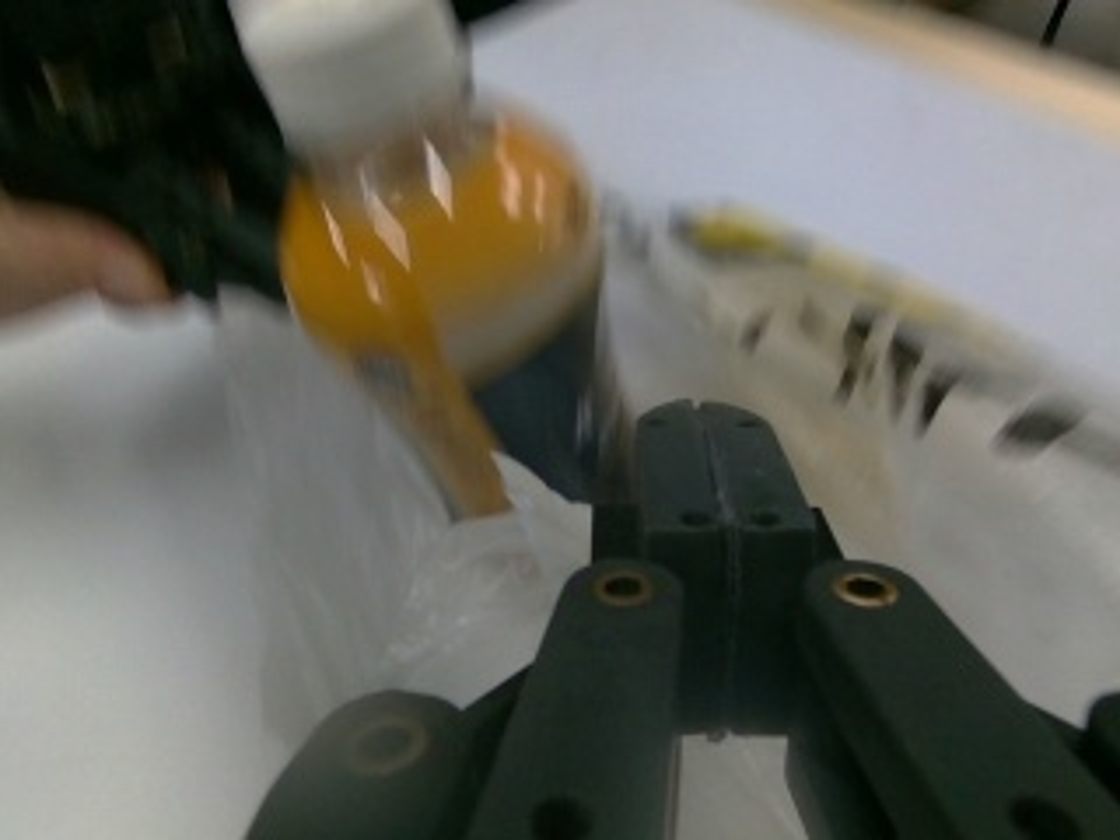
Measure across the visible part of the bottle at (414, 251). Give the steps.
Physical span ≈ 5.4 cm
Edges: (281, 274), (595, 221)
Span in the image = sqrt((595 - 281)^2 + (274 - 221)^2) = 318 px
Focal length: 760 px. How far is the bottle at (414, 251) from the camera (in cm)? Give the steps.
Depth = focal length * physical span / span in the image = 760 * 5.4 / 318 = 12.9 cm
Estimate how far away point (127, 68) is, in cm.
18.9
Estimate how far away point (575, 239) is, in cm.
13.3
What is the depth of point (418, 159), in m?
0.121
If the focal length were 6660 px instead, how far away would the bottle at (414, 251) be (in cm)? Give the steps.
Depth = focal length * physical span / span in the image = 6660 * 5.4 / 318 = 113.1 cm
